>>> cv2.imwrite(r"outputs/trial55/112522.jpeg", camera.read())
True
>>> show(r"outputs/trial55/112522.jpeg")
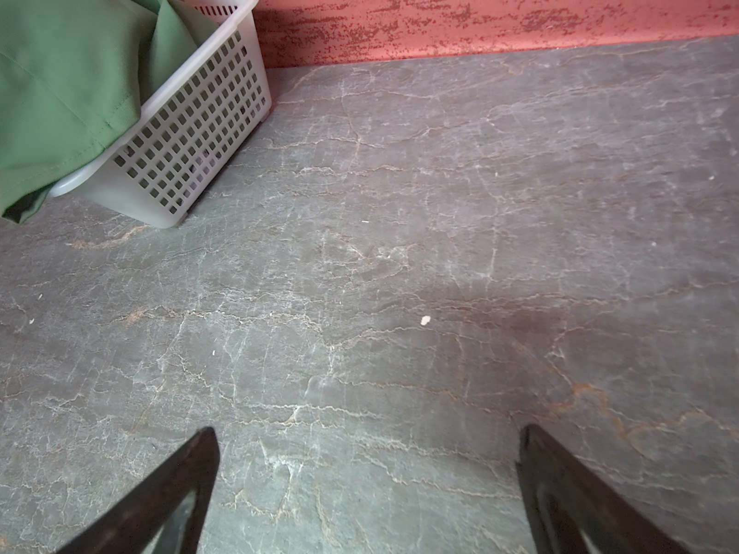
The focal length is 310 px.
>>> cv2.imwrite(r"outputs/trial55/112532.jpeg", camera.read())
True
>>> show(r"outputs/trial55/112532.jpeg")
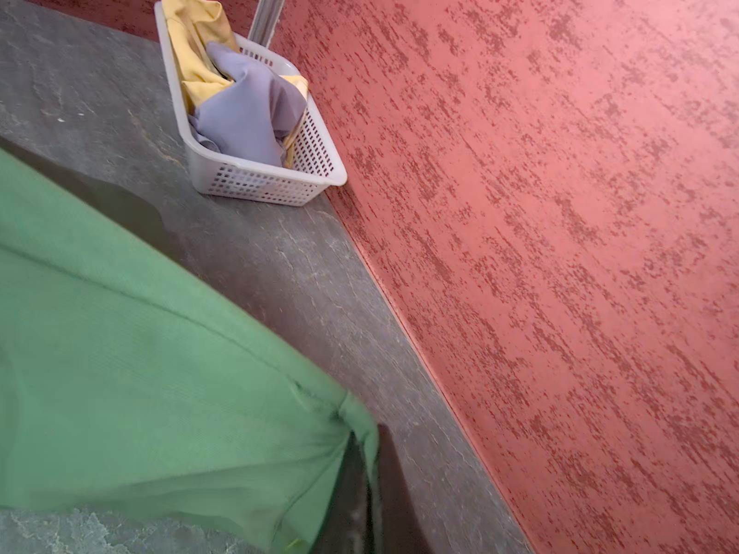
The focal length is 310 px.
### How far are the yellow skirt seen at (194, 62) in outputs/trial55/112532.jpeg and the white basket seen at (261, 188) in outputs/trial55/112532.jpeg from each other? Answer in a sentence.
The real-world distance between the yellow skirt seen at (194, 62) in outputs/trial55/112532.jpeg and the white basket seen at (261, 188) in outputs/trial55/112532.jpeg is approximately 19.2 cm.

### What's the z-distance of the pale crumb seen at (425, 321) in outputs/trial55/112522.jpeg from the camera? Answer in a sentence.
The photo places the pale crumb seen at (425, 321) in outputs/trial55/112522.jpeg at a depth of 21.8 cm.

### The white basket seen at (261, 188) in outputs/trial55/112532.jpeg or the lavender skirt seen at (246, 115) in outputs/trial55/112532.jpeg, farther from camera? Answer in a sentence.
Comparing how far the white basket seen at (261, 188) in outputs/trial55/112532.jpeg and the lavender skirt seen at (246, 115) in outputs/trial55/112532.jpeg are from the camera, the farther is the white basket.

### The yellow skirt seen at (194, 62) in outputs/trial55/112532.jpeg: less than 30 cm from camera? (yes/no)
No

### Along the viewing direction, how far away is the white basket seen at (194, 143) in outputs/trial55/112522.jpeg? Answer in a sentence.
The white basket seen at (194, 143) in outputs/trial55/112522.jpeg appears at a camera distance of 29.8 cm.

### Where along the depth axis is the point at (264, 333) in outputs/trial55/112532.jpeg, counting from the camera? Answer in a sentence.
The point at (264, 333) in outputs/trial55/112532.jpeg sits 9.1 cm from the camera.

